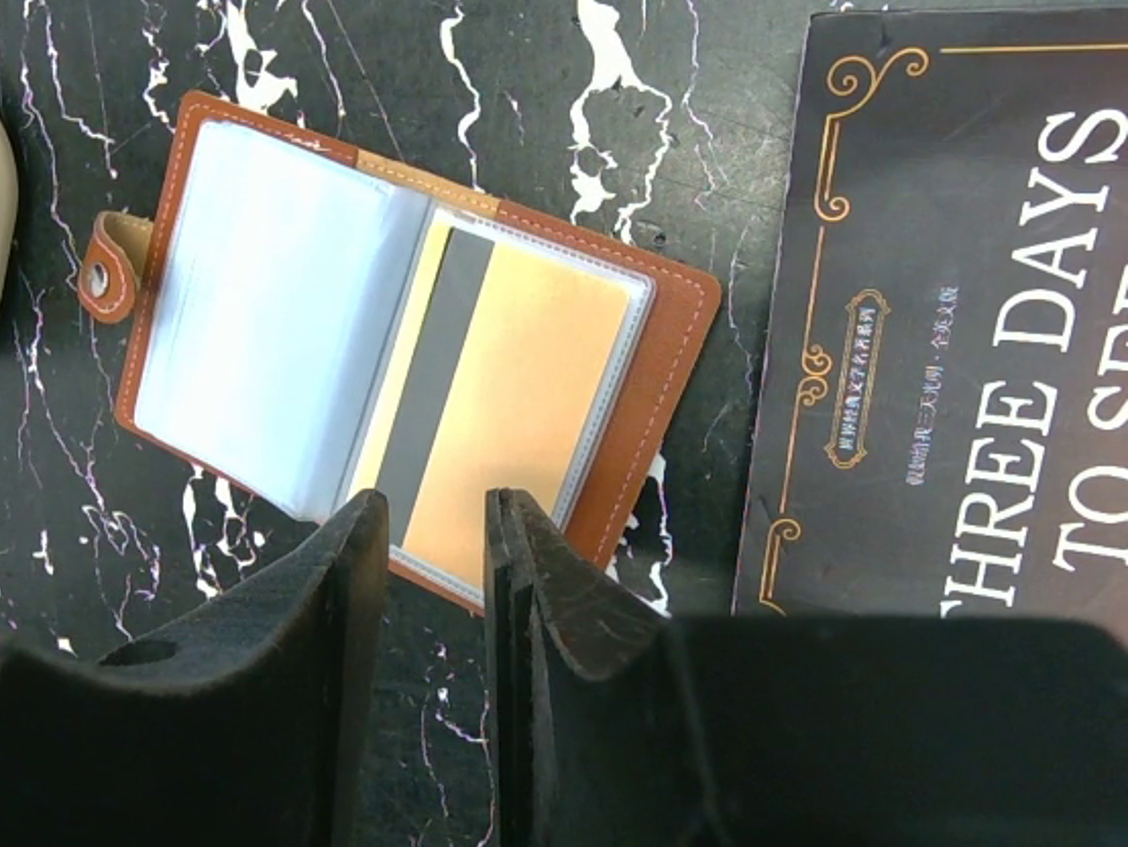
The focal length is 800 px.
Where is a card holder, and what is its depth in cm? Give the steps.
Pixel: (357, 322)
Edges: (93, 243), (649, 465)
Span in pixels = √((649 - 93)² + (465 - 243)²) = 599 px
Real span ≈ 15.6 cm
Distance from the camera = focal length · real span / span in pixels = 800 · 15.6 / 599 = 20.8 cm
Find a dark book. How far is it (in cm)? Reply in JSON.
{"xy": [939, 450], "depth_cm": 17.0}
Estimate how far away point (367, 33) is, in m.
0.207
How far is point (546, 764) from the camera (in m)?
0.066
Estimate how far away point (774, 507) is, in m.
0.184
